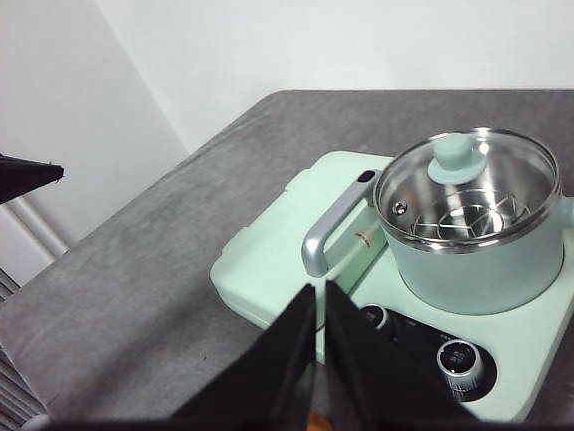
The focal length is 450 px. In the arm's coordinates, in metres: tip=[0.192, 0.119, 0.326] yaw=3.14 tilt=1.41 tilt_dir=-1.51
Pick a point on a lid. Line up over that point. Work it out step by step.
Lid: at (466, 191)
Going straight down, the gripper lands: below the picture
Error right in the picture ~ 0.078 m
Error up in the picture ~ 0.236 m
Picture right, in the arm's axes = (cos(yaw), sin(yaw)) = (cos(3.14), sin(3.14)) = (-1.000, 0.002)
Picture up, in the arm's axes = (-sin(yaw), cos(yaw)) = (-0.002, -1.000)
Move = error right * picture right + error up * picture up = 0.078 * (-1.000, 0.002) + 0.236 * (-0.002, -1.000) = (-0.078, -0.236) m
New position = tip + move = (0.192, 0.119) + (-0.078, -0.236) = (0.114, -0.117) m
Length of the move = sqrt((-0.078)**2 + (-0.236)**2) = 0.249 m
Lined up to begin with (within 0.02 m)? 0.249 >= 0.02, so no
